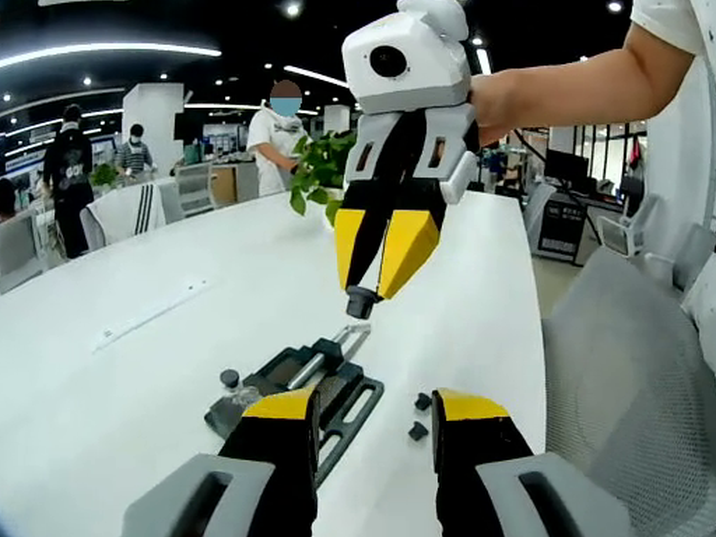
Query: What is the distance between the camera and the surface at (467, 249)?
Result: 29.1in
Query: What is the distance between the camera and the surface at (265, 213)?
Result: 43.9in
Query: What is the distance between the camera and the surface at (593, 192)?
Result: 90.5in
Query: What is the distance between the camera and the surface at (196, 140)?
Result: 136.9in
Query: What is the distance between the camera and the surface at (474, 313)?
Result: 17.9in
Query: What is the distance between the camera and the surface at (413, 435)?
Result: 9.6in
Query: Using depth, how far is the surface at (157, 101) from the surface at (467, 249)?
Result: 250.2in
